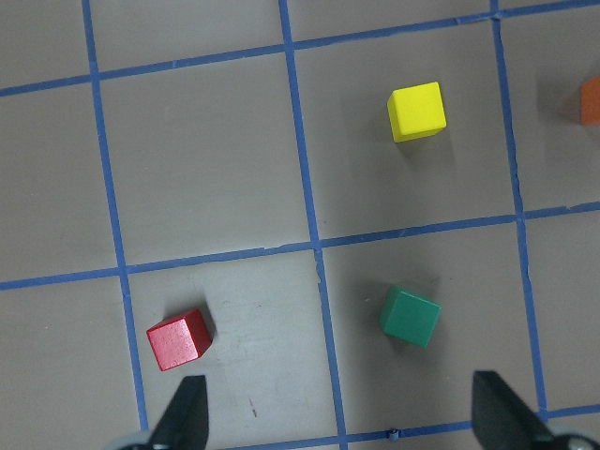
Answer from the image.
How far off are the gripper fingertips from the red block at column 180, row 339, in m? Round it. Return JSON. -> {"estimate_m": 0.36}
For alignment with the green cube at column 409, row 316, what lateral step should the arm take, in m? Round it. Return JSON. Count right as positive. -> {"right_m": 0.10}
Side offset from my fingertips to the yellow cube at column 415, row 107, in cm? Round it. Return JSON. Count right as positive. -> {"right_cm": 11}
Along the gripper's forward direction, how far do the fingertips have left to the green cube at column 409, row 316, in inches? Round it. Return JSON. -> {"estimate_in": 12}
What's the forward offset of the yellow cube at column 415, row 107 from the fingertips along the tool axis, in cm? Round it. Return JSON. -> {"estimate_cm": 32}
